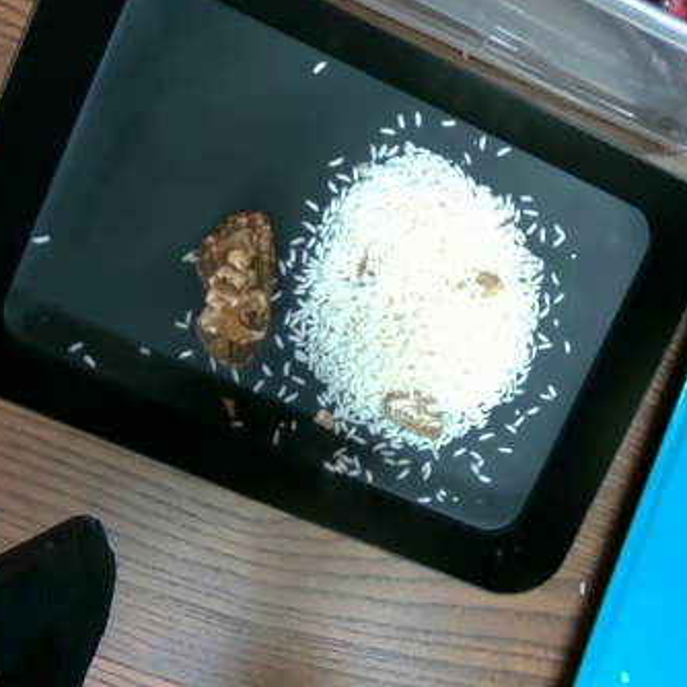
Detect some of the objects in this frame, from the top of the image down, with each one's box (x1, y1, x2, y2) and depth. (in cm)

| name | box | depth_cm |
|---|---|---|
| white rice pile | [288, 144, 543, 450] | 29.2 |
| brown walnut piece | [195, 212, 276, 368] | 26.3 |
| brown walnut piece | [383, 391, 444, 440] | 30.0 |

